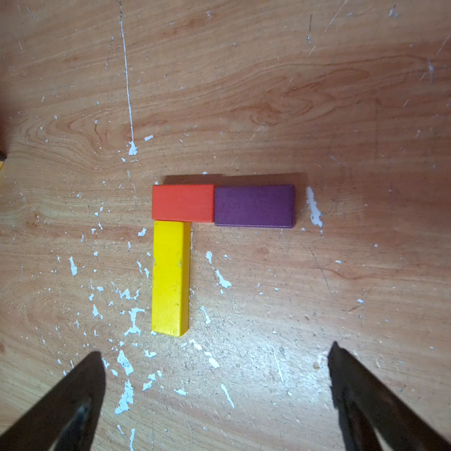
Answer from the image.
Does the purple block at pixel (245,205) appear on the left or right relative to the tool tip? Right
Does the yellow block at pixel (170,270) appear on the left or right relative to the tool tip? Left
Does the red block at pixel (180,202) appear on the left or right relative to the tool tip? Left
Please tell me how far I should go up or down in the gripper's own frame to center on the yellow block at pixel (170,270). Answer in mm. Down: 43 millimeters
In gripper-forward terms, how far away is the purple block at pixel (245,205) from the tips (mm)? 111 millimeters
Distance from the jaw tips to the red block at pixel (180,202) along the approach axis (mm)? 132 millimeters
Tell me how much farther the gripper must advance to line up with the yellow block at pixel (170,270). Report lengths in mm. 112 millimeters
